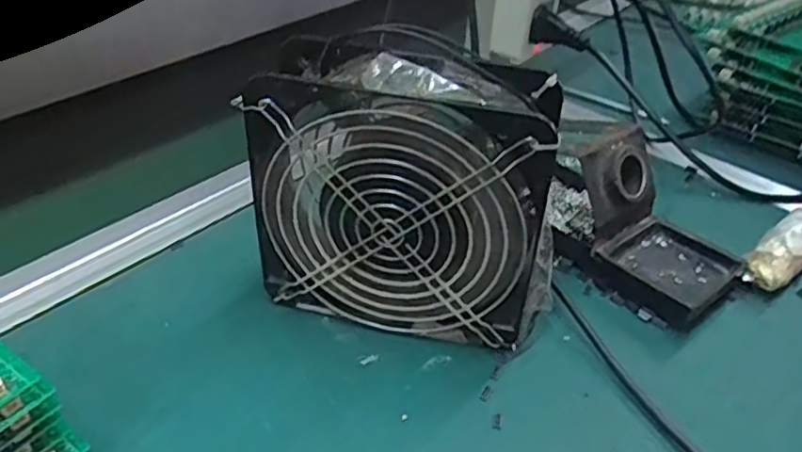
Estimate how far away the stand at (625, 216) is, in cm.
43.0
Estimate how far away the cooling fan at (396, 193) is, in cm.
36.2
